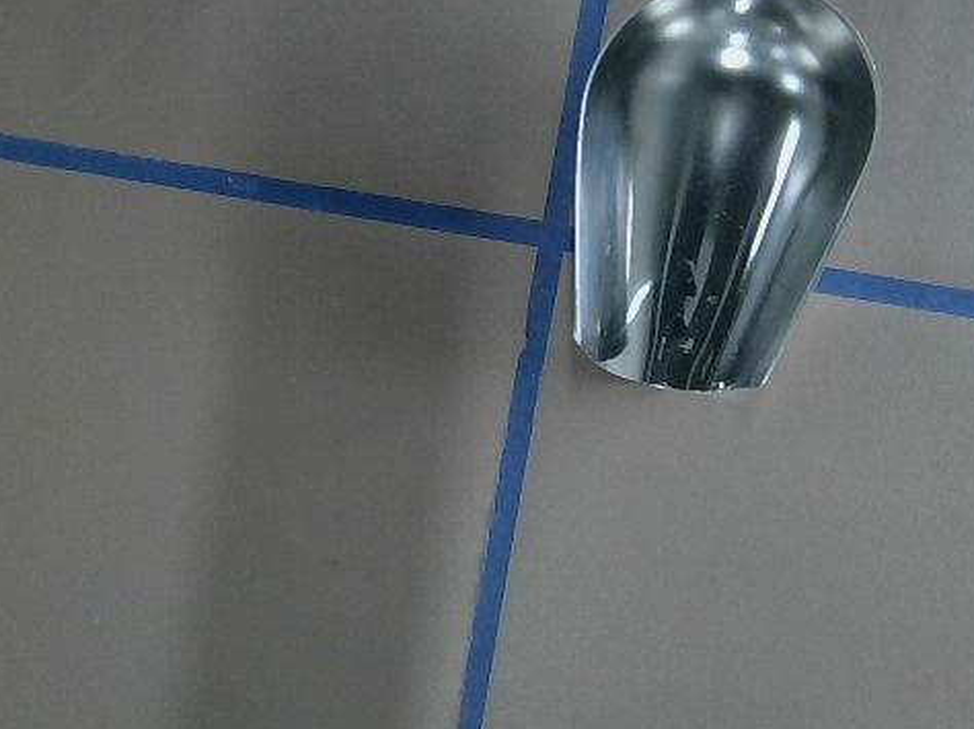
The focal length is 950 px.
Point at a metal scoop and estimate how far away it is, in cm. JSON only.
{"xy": [728, 204], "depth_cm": 32.2}
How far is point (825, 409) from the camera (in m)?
0.35
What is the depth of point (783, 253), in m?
0.32
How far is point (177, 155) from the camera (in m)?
0.37
